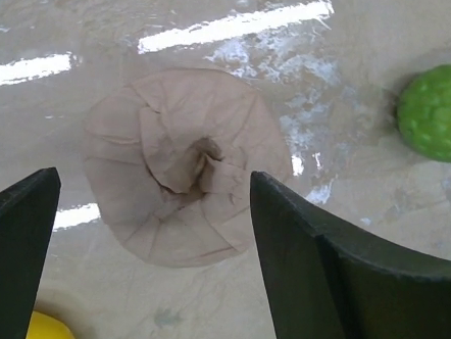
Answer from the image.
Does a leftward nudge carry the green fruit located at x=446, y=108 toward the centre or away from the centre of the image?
Toward the centre
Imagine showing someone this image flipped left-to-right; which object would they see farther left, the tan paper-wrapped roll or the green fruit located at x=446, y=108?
The green fruit
